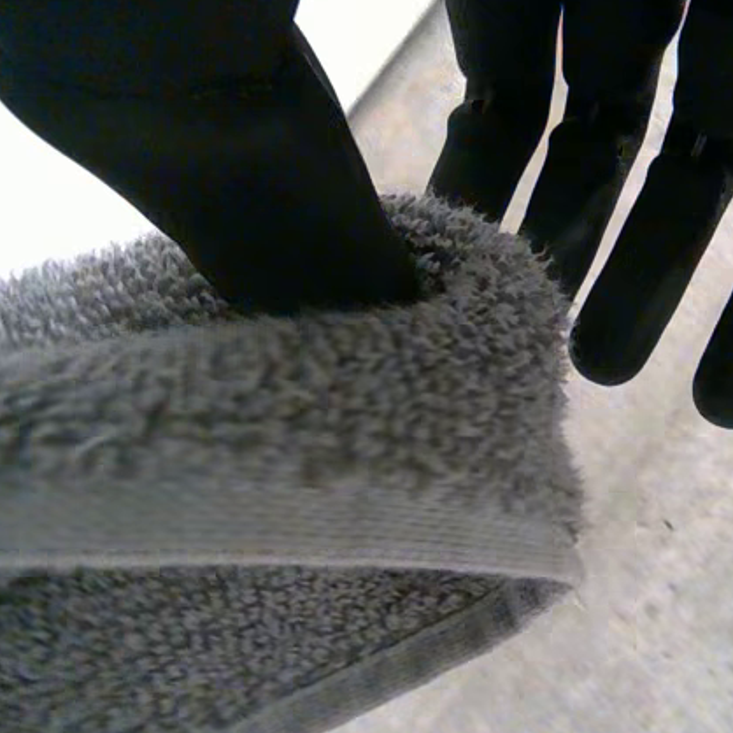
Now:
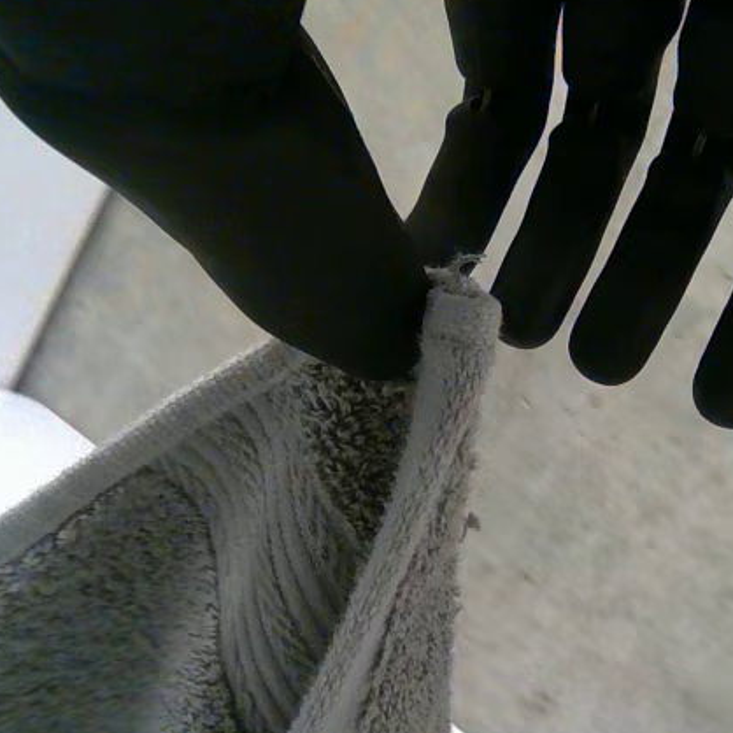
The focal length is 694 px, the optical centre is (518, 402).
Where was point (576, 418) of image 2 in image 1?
[629, 625]
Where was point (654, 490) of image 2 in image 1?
[707, 721]
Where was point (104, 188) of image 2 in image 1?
hidden
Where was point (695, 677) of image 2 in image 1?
out of view
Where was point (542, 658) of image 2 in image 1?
out of view
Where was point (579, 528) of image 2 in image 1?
out of view
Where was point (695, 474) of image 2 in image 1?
out of view
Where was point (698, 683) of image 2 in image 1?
out of view
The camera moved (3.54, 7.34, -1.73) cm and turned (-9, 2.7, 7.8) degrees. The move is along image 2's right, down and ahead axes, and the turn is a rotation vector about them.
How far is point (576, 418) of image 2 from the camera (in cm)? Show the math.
Match in image 1: (629, 625)
Lens distortion: small
Corrected for the turn = (629, 625) rotated by (9, -2.7, -7.8) degrees = (613, 495)
Shift in y = 495 - 418 = 77 px
Pixels from centre = 495 - 402 = 93 px
Depth = (focal length * move down - pixels from centre * move ahead) / shift = (694 * 7.34 - 93 * (-1.73)) / 77 = (5093.96 - (-160.89)) / 77 = 5254.85 / 77 = 68.2 cm
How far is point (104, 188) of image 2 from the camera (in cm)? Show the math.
Match in image 1: hidden, so can't triangulate
Depth ≈ 86.3 cm
